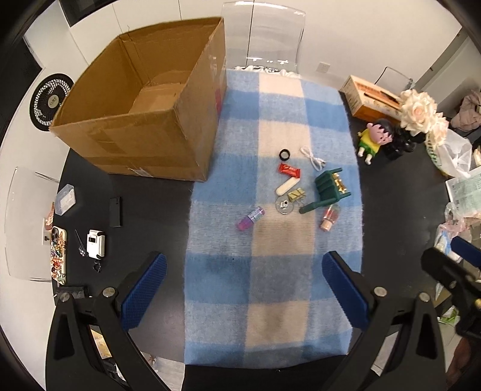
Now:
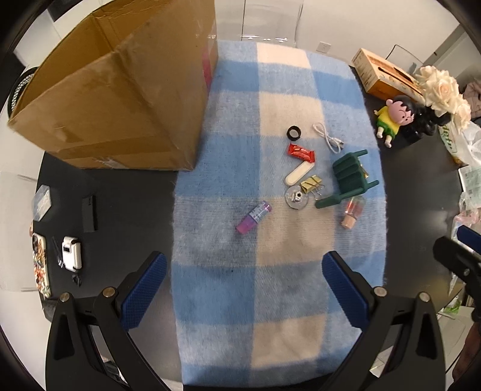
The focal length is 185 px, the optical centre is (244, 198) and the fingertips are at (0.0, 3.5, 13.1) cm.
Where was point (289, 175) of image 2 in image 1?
[279, 187]
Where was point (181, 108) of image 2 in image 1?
[202, 136]
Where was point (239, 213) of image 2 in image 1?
[239, 215]
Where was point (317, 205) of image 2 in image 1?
[300, 211]
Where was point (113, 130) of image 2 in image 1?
[154, 149]
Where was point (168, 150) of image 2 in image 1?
[191, 166]
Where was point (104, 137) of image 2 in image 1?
[144, 153]
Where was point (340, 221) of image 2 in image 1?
[320, 224]
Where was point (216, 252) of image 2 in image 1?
[221, 244]
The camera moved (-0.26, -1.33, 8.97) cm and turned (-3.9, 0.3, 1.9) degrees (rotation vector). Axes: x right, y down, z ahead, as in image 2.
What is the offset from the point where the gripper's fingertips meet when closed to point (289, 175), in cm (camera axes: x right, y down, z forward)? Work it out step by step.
Same point in image 1: (279, 187)
Lens distortion: too large to triangulate
Estimated depth ≈ 28.1 cm
Right of the camera ≈ 7.0 cm
Down from the camera ≈ -3.6 cm
From the fingertips = (right, down, depth) − fingertips = (7.0, -3.6, 28.1) − (0.0, 3.5, 13.1) = (7.0, -7.1, 15.0) cm
Between the fingers? no
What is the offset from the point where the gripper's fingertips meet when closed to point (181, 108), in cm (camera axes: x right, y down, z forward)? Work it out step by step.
Same point in image 1: (202, 136)
Lens distortion: too large to triangulate
Estimated depth ≈ 18.1 cm
Right of the camera ≈ -7.1 cm
Down from the camera ≈ -10.2 cm
From the fingertips = (right, down, depth) − fingertips = (-7.1, -10.2, 18.1) − (0.0, 3.5, 13.1) = (-7.1, -13.7, 5.0) cm
Between the fingers? no
